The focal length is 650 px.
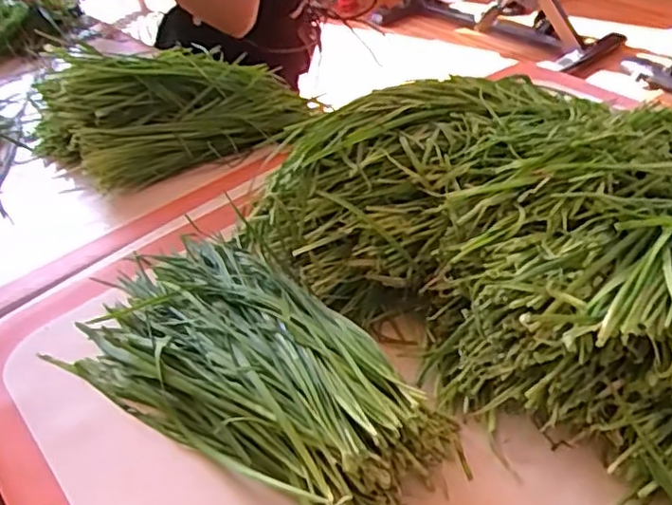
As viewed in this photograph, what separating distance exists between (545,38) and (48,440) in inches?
94.77

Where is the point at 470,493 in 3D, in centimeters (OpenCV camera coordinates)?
(9.0, 16.1, 43.7)

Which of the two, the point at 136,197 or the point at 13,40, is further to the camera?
the point at 13,40

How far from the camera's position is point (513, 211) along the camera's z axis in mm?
499

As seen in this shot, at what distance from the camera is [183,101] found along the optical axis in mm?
784

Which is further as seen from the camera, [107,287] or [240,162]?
[240,162]

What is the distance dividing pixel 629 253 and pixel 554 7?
2221mm

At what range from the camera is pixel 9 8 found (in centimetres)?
107.6

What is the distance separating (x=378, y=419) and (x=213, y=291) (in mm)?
207

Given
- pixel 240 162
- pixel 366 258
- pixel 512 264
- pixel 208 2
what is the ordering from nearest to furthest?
1. pixel 512 264
2. pixel 366 258
3. pixel 240 162
4. pixel 208 2

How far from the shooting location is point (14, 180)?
761 millimetres

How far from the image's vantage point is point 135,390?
0.51 metres

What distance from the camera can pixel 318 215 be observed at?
545 millimetres

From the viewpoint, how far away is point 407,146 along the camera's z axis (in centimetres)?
55.5

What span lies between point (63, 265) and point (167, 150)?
0.584 feet

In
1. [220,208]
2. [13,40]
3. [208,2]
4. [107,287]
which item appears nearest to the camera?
[107,287]

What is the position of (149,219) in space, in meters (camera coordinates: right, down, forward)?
(-0.199, -0.035, 0.696)

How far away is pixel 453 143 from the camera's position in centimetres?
56.5

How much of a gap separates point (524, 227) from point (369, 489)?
0.22m

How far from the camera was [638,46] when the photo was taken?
96.62 inches

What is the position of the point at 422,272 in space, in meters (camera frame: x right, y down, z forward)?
(0.070, 0.016, 0.527)

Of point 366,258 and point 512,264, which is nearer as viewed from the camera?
point 512,264

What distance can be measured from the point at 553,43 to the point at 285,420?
2.34 meters
